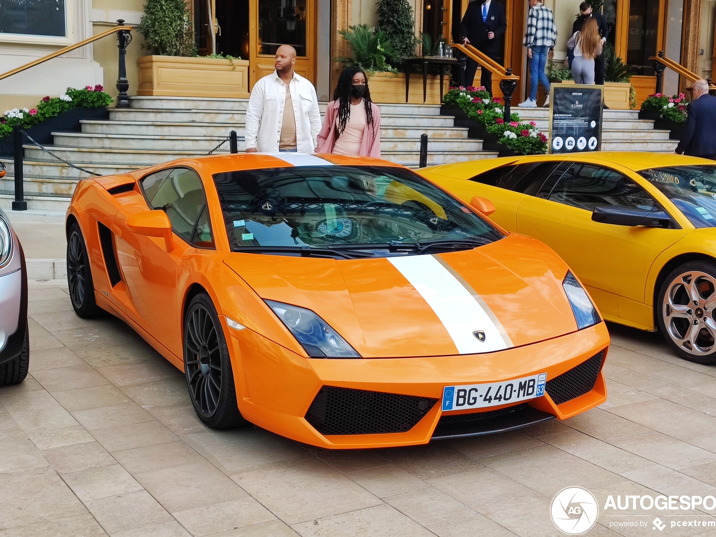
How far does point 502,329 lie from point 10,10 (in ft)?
36.2

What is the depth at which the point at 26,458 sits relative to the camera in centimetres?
372

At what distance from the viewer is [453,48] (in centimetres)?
1590

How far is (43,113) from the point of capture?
11.9 meters

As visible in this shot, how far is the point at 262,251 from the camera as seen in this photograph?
13.5ft

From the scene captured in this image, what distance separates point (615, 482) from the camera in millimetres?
3537

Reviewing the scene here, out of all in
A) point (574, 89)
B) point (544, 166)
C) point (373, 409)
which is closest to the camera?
point (373, 409)

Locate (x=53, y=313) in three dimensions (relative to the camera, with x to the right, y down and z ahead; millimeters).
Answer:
(-2232, 332, 6301)

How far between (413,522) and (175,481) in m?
1.01

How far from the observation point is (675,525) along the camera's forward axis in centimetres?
317

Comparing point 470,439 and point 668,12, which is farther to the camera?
point 668,12

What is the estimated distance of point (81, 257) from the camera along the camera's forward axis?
234 inches

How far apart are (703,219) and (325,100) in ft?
33.6

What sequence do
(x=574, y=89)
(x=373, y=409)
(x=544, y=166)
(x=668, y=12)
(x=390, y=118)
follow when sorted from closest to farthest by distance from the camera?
(x=373, y=409)
(x=544, y=166)
(x=574, y=89)
(x=390, y=118)
(x=668, y=12)

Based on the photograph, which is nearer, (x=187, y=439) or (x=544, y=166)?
(x=187, y=439)

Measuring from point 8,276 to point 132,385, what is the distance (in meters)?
0.93

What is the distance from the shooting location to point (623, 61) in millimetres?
17986

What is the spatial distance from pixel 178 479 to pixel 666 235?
350 centimetres

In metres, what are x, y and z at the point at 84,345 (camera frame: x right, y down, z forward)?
(-1.75, 0.49, 5.51)

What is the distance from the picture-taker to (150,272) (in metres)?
4.71

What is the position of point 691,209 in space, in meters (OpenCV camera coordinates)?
(2.16, -0.38, 5.58)

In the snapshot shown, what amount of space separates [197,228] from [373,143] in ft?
10.8

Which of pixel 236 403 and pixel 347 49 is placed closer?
pixel 236 403
